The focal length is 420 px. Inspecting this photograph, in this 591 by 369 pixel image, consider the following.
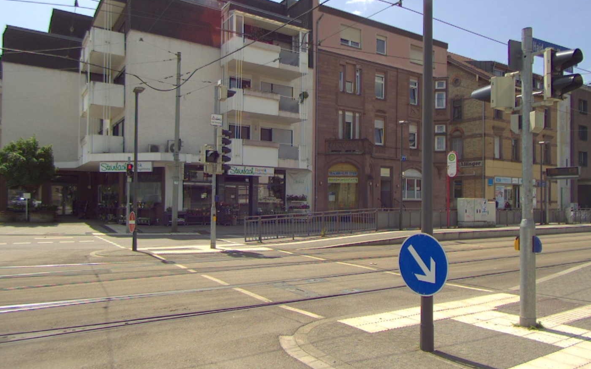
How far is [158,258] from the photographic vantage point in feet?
32.3

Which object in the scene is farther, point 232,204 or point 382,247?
point 232,204

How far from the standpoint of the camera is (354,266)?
30.6 feet

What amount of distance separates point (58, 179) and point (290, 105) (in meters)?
17.1

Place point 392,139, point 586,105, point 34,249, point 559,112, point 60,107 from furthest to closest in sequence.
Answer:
point 586,105 → point 559,112 → point 392,139 → point 60,107 → point 34,249

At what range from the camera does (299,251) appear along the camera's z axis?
11.7 metres

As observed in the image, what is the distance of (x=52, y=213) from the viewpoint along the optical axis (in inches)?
980

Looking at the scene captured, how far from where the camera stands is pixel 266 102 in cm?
2444

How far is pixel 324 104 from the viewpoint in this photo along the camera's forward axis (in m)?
29.3

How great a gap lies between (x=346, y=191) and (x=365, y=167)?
2142mm

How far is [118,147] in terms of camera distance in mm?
22234

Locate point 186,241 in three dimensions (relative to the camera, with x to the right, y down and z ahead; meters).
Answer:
(-3.65, 1.83, 13.61)

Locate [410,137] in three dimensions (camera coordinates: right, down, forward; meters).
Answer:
(10.37, -4.14, 39.01)

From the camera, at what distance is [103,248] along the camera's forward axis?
11.2 m

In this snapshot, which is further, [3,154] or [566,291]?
[3,154]

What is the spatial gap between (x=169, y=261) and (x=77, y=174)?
23.6 m

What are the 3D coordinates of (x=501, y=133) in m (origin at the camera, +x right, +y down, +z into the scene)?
(19.77, -4.72, 41.92)

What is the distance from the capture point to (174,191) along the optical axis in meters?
19.9

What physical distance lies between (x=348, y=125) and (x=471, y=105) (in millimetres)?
16760

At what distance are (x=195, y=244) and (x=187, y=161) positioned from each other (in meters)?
11.3

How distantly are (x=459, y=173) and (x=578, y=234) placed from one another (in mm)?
22906

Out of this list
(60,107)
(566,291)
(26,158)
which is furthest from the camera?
(60,107)
